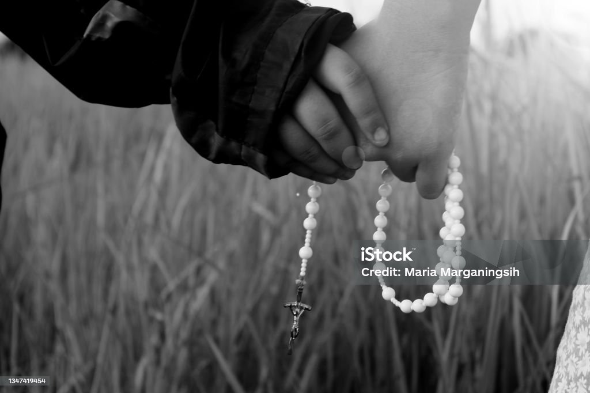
Depth estimate for the metal crucifix, please. I need it in mm. A rough figure will do. Digits only.
481
In this picture, how far from the camera is the point at (559,220)? I need it in mm. A rough figure will do. Digits only.
708
How far would I have to move to get from the point at (119,61) to the metal crucifix at pixel (297,315) in a straight line? I need it in mm. A rough figure will do. Digits only.
179
Say the depth of the point at (119,61). I need it in mm. A rough figure will do. Digits only.
472
Report the depth value at the point at (446,62). I need it in mm. A rough figure will do. Digits only.
417
I'd like the distance from the camera to the point at (228,103). I need it in mm. A rough figure will do. Digits only.
436
Estimate the true distance between the point at (559,220) and the point at (446,62). I need it in mm. A rough figure will do. Digits only.
340
